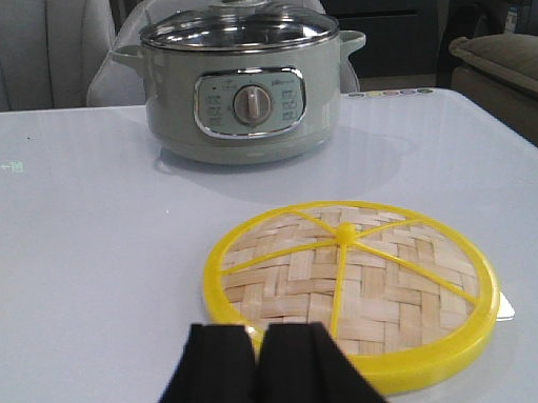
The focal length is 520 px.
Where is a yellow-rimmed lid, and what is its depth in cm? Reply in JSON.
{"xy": [352, 291], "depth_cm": 35.1}
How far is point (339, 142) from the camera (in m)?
0.68
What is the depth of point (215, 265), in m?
0.41
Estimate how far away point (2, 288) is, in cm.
42.7
